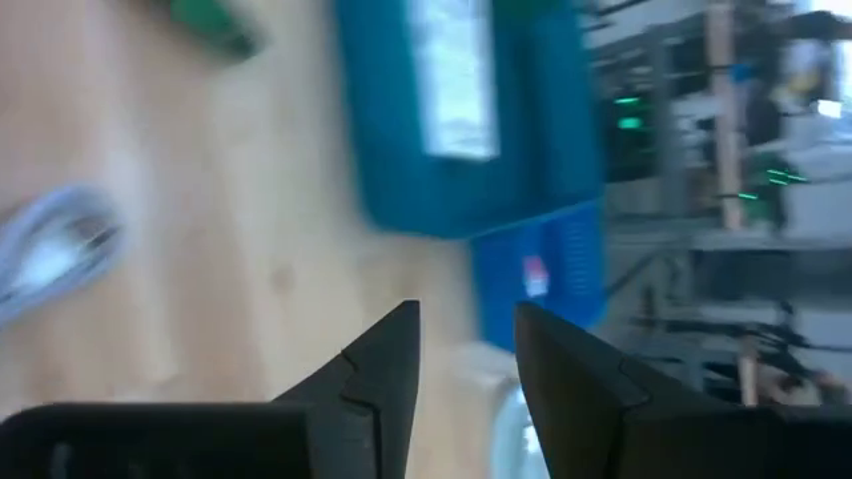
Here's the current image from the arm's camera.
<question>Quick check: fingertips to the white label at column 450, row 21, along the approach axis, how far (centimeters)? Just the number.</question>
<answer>22.3</answer>
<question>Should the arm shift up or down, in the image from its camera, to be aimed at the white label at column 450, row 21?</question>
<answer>up</answer>
